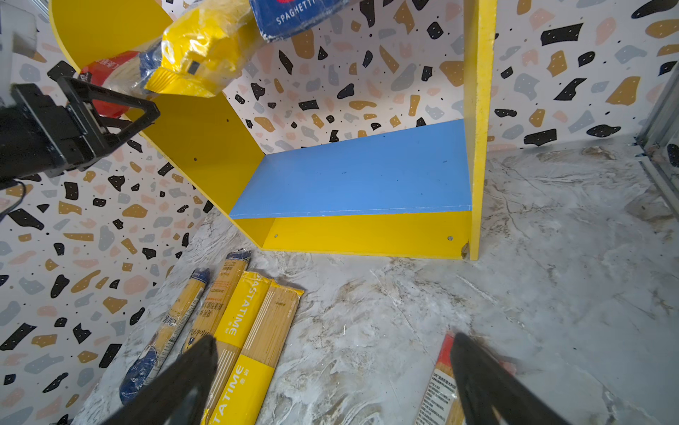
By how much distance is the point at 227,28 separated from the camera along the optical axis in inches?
6.20

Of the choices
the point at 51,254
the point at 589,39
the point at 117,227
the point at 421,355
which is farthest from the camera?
the point at 117,227

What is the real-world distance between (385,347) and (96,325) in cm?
77.6

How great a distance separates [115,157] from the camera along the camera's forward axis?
698 millimetres

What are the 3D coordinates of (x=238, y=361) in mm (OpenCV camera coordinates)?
(-180, 266, 448)

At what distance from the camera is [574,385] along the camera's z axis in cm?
29.1

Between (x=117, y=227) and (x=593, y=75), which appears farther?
(x=117, y=227)

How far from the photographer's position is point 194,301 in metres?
0.604

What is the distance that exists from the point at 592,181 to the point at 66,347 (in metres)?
1.205

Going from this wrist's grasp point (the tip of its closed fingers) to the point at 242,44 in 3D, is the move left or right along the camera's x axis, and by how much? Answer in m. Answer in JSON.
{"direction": "left", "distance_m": 0.064}

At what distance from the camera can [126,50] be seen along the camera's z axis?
1.260 ft

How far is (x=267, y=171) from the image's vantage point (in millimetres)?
603

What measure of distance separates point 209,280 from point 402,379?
0.537 m

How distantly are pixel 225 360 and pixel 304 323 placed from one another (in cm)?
16.4

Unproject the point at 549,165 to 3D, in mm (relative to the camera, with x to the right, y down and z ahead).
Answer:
(435, -86, 480)

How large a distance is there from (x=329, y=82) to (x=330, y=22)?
11.2 centimetres

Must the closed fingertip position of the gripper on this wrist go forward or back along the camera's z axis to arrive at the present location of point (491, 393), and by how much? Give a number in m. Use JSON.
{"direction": "back", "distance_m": 0.023}

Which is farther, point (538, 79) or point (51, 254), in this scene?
point (51, 254)

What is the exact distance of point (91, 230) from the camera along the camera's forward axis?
0.647 metres

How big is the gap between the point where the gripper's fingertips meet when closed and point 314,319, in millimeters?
408

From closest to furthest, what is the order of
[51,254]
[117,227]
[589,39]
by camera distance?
[589,39] < [51,254] < [117,227]

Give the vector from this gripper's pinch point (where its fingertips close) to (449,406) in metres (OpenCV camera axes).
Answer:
(0.147, 0.181, 0.205)

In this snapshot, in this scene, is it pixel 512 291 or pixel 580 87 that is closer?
pixel 512 291

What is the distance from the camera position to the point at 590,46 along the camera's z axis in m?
0.399

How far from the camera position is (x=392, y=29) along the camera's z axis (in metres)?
0.457

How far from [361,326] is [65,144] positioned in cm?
44.1

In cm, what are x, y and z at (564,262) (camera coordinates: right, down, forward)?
(36.0, 7.5, 37.1)
